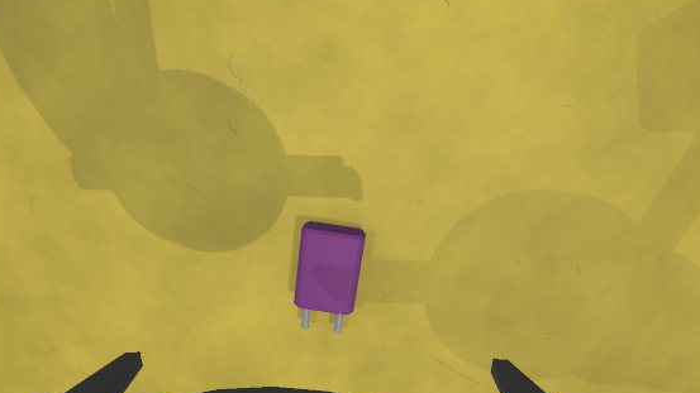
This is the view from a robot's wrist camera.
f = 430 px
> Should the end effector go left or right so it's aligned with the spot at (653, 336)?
right
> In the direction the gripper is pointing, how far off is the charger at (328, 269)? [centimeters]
around 10 cm
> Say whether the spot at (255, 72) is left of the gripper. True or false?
true
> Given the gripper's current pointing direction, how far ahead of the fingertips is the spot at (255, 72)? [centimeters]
around 12 cm
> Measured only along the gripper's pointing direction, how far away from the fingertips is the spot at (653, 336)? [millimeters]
around 107 mm
